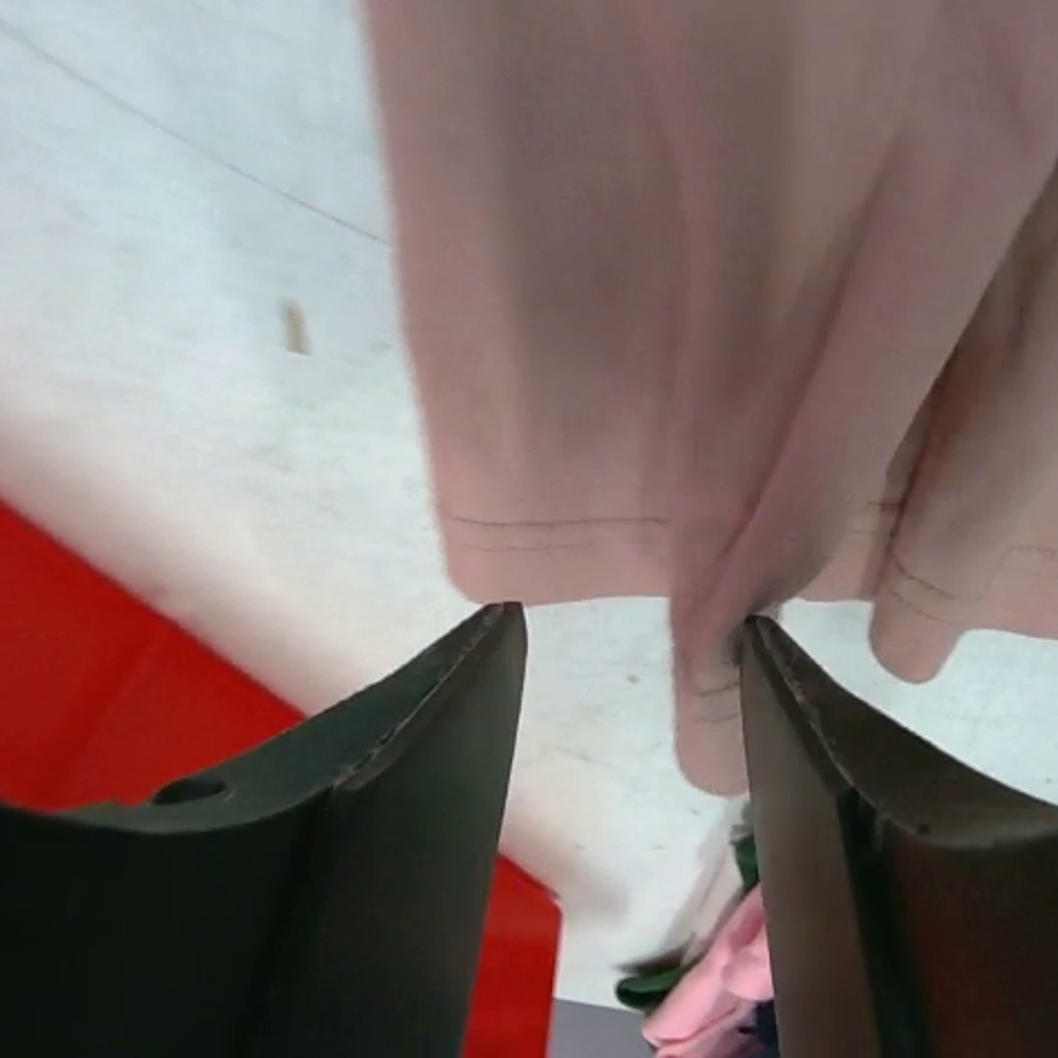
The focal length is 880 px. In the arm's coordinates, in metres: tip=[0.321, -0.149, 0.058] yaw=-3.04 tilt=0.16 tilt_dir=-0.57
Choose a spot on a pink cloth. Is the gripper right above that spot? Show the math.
Pink cloth: pixel (710, 1007)
Spot straight below the gripper: (662, 467)
Gap right in the picture ≈ 0.023 m
Gap up in the picture ≈ -0.241 m
Picture right, in the arm's axes = (cos(yaw), sin(yaw)) = (cos(-3.04), sin(-3.04)) = (-0.995, -0.101)
Picture up, in the arm's axes = (-sin(yaw), cos(yaw)) = (0.101, -0.995)
Move = gap right · picture right + gap up · picture up = 0.023 · (-0.995, -0.101) + (-0.241) · (0.101, -0.995) = (-0.047, 0.237) m
Target = tip + move = (0.321, -0.149) + (-0.047, 0.237) = (0.274, 0.088) m
Length of the move = √((-0.047)² + 0.237²) = 0.242 m
Lined up (within 0.02 m)? 0.242 ≥ 0.02, so no
